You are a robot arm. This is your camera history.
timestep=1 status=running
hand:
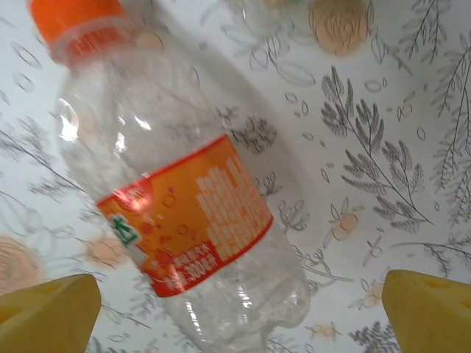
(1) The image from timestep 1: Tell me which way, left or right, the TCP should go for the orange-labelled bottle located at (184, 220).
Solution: Left
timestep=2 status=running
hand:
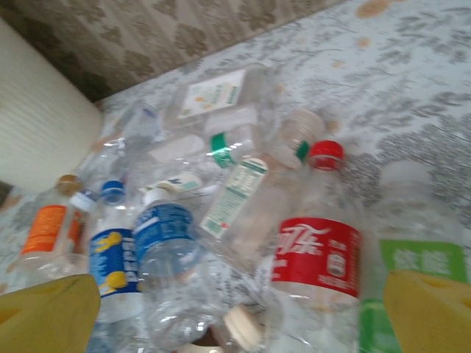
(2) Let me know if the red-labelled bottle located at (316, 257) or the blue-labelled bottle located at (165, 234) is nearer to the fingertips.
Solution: The red-labelled bottle
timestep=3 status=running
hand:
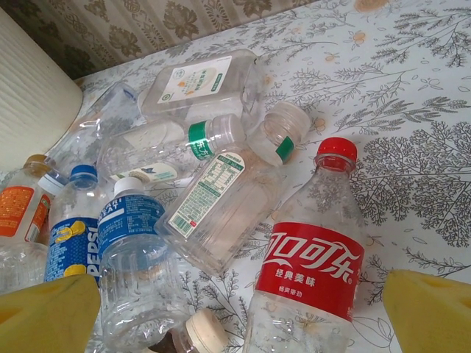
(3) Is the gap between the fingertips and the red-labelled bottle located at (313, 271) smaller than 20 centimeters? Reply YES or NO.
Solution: YES
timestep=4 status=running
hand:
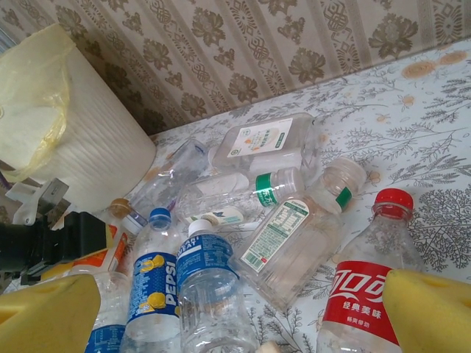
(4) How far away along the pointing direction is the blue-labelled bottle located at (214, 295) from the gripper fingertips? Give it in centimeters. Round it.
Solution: About 12 centimeters
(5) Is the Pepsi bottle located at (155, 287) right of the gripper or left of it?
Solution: Left
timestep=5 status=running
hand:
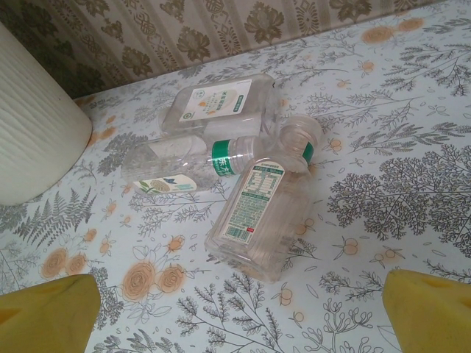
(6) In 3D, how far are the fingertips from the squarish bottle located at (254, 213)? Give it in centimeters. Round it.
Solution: About 14 centimeters
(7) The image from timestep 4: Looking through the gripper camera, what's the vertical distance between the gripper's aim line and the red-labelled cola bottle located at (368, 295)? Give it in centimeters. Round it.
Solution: Down 8 centimeters
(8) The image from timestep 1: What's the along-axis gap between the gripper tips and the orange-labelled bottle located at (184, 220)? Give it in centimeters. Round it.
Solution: About 1 centimeter
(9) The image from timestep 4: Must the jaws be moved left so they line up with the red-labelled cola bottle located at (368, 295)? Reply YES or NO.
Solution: NO
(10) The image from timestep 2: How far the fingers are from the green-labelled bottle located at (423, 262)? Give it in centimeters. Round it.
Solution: About 12 centimeters
